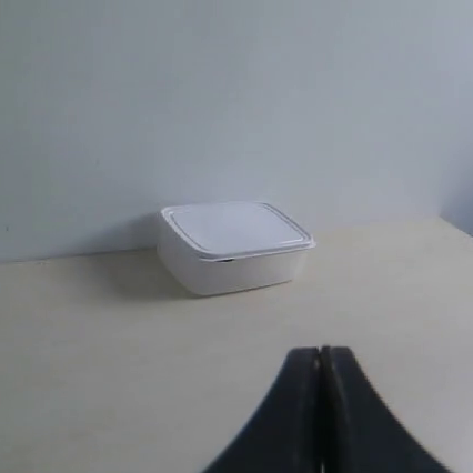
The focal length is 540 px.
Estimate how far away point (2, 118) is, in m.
0.557
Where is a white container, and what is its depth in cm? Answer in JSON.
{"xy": [231, 247], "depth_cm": 66.2}
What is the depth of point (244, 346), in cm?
59.9
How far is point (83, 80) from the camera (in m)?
0.584
